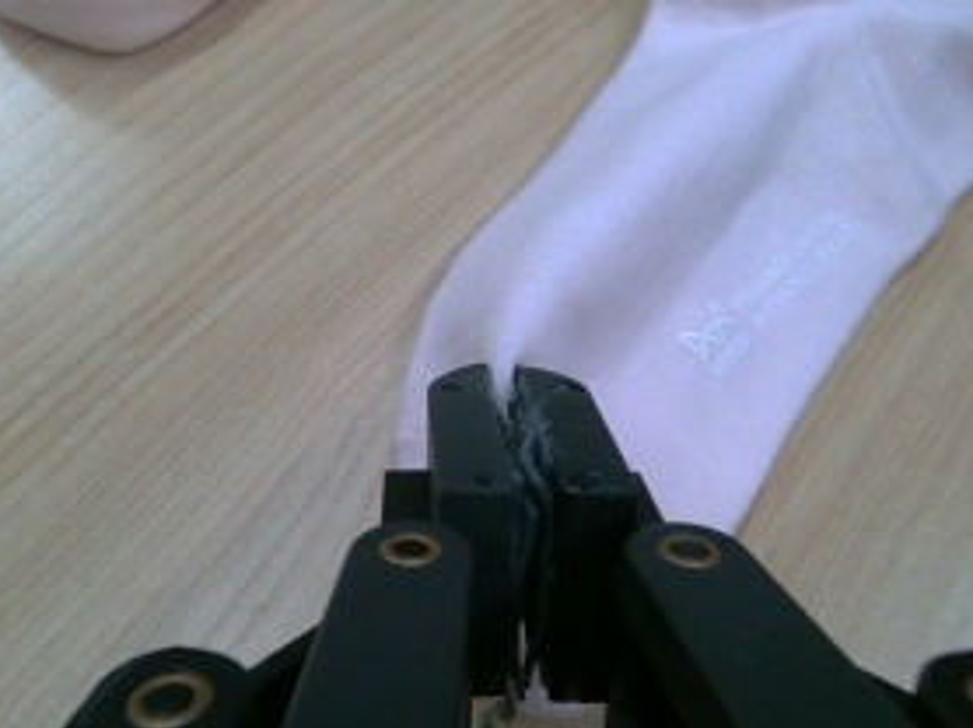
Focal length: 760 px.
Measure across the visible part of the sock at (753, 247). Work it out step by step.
Actual size ≈ 6.9 cm
Edges: (582, 115), (856, 327)
Apparent size = √((856 − 582)² + (327 − 115)²) = 346 px
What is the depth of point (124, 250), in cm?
14.4
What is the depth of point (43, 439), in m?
0.127
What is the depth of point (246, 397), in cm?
13.1
